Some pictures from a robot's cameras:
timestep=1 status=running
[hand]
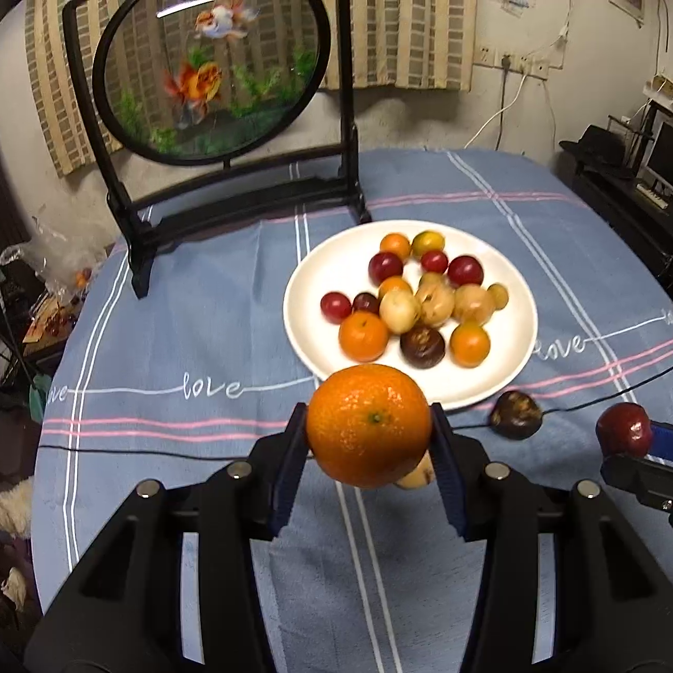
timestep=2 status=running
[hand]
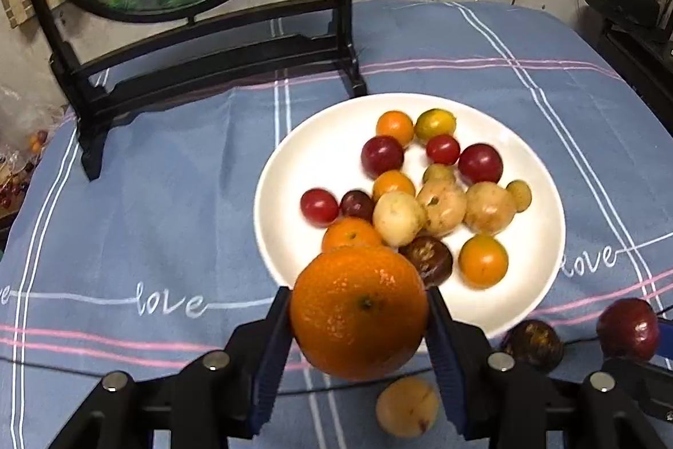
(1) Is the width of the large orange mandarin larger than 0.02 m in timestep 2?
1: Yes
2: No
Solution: 1
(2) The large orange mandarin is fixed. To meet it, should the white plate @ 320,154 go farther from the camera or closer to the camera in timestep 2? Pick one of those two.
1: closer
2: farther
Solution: 1
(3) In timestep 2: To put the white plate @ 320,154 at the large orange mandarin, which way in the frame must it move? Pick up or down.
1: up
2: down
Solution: 2
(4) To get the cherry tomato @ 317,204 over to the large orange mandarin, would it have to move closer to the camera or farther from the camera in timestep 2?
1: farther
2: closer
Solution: 2
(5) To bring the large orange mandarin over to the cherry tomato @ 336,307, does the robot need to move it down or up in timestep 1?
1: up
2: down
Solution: 1
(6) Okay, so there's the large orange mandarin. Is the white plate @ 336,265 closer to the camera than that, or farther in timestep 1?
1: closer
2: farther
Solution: 2
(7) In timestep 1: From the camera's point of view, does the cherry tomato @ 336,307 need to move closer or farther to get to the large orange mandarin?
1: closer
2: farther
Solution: 1
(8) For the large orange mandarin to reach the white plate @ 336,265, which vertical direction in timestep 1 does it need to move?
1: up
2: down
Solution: 1
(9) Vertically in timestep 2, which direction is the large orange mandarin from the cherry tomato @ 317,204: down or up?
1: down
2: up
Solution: 1
